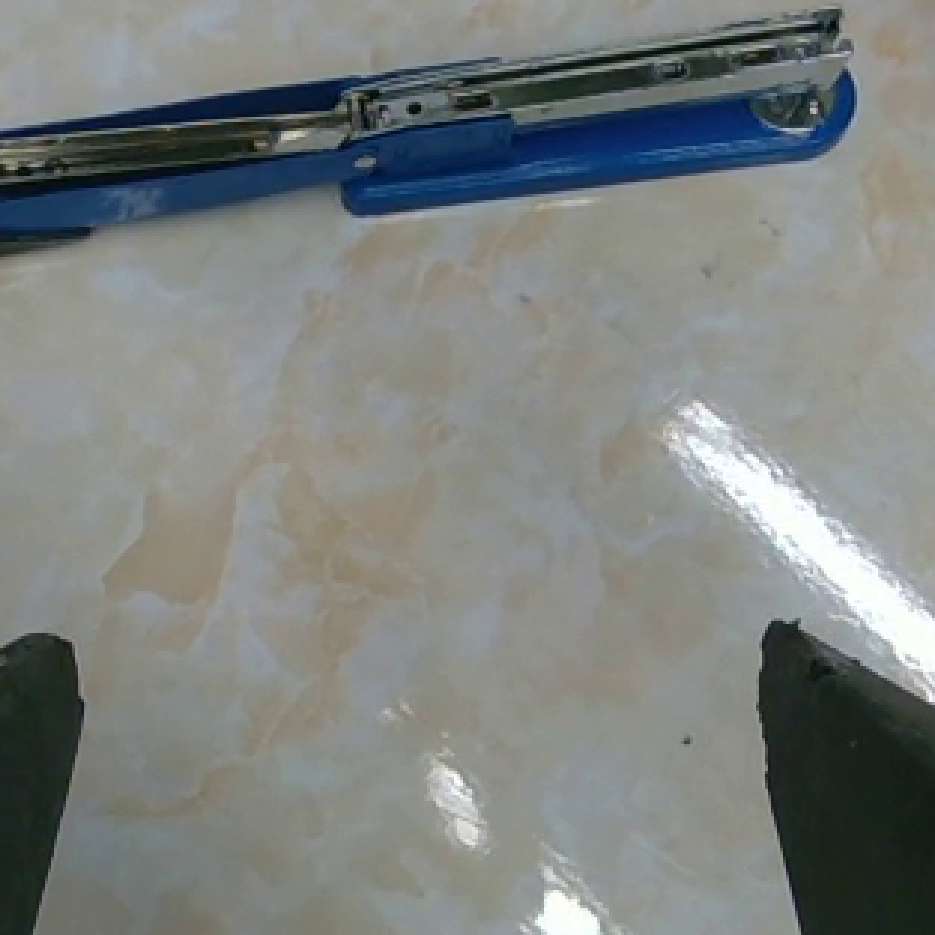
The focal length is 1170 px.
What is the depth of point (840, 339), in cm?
33.1
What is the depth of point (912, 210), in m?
0.34
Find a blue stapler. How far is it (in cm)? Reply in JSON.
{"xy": [742, 94], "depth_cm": 32.7}
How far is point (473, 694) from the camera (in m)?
0.31
